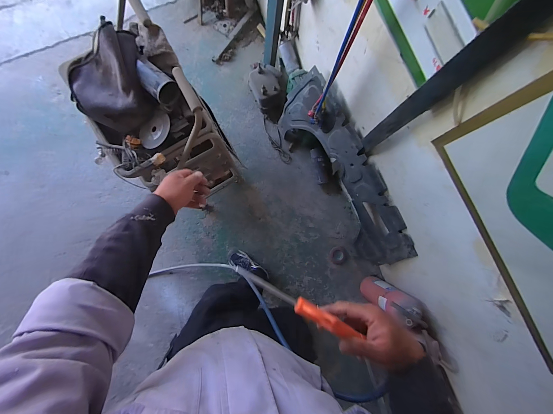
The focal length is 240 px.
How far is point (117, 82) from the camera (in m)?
0.546
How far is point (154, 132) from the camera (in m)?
0.632
